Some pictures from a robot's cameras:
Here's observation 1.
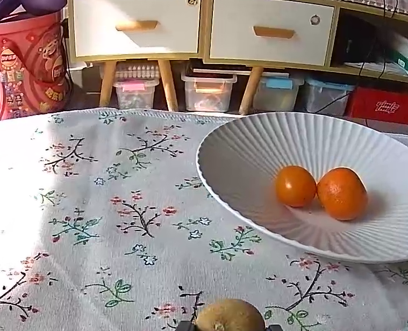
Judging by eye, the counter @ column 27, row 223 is 11.0 inches from the camera.
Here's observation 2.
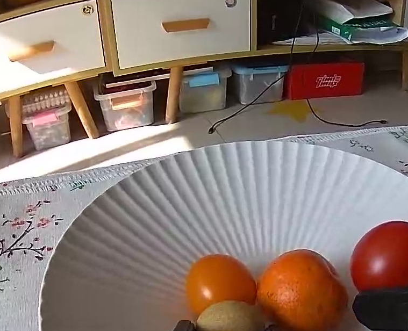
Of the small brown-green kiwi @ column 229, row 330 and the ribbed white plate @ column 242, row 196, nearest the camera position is the small brown-green kiwi.
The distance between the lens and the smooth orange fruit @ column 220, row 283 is 6.6 inches.
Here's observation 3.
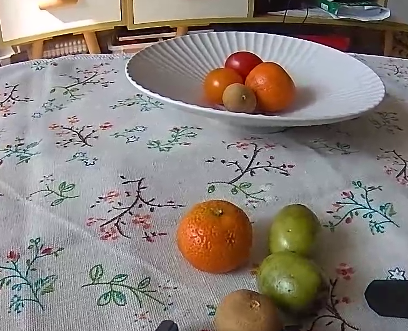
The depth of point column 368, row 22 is 51.0 inches.
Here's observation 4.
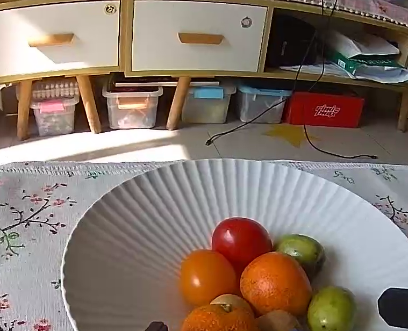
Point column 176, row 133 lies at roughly 46.0 inches from the camera.
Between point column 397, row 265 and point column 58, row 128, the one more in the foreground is point column 397, row 265.
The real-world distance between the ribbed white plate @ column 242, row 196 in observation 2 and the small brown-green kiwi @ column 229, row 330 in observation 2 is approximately 4.2 inches.
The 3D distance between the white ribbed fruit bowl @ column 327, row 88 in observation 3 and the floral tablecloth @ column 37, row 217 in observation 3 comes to 10.0 inches.
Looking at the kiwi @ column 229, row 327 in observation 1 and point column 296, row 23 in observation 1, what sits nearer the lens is the kiwi @ column 229, row 327 in observation 1.
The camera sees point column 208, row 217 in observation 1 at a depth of 11.9 inches.
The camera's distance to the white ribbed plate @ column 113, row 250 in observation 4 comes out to 8.6 inches.
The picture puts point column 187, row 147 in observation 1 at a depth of 15.3 inches.
